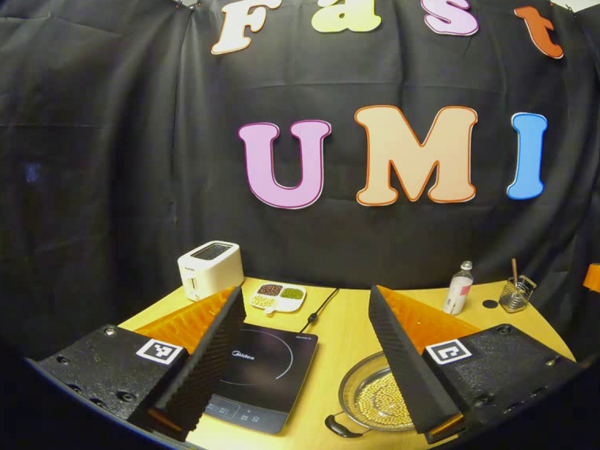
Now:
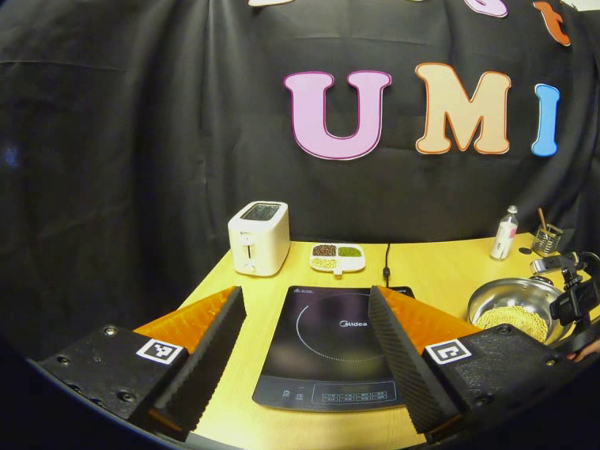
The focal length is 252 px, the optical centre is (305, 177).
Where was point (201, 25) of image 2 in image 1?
[173, 74]
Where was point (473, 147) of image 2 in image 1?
[426, 196]
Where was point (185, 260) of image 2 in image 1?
[161, 284]
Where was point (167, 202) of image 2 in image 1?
[144, 235]
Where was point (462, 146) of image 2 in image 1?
[413, 196]
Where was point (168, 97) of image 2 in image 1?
[143, 145]
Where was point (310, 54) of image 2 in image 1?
[260, 103]
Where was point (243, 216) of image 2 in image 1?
[194, 254]
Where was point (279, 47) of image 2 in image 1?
[235, 97]
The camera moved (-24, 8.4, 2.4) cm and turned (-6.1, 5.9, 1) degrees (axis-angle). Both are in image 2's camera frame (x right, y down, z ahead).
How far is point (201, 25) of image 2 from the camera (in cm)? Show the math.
In image 1: (173, 74)
Lens distortion: too large to triangulate
Estimated depth ≈ 69.8 cm
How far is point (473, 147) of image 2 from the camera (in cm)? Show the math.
In image 1: (426, 196)
Lens distortion: too large to triangulate
Estimated depth ≈ 64.0 cm
